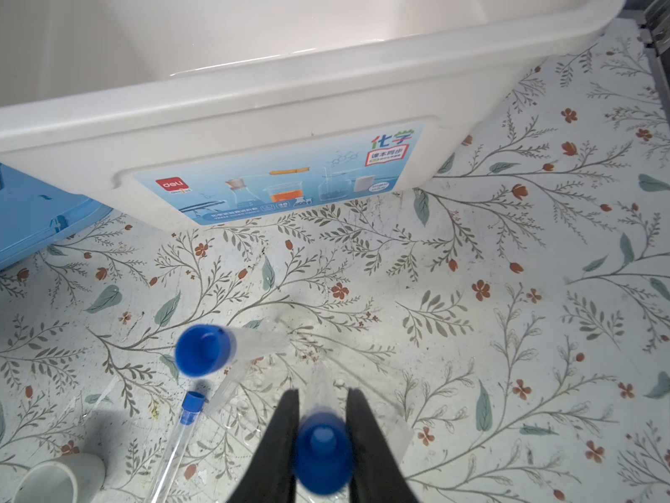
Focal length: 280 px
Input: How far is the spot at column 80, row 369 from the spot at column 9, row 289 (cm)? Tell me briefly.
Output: The distance is about 10.8 cm.
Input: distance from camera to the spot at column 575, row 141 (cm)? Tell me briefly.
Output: 30.1 cm from the camera.
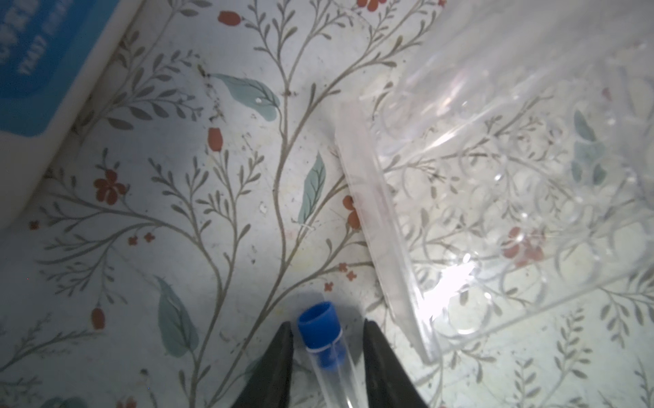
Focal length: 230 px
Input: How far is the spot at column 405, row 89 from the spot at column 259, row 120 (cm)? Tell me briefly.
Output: The distance is about 6.6 cm.
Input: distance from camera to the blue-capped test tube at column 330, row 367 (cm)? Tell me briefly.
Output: 9.5 cm from the camera.
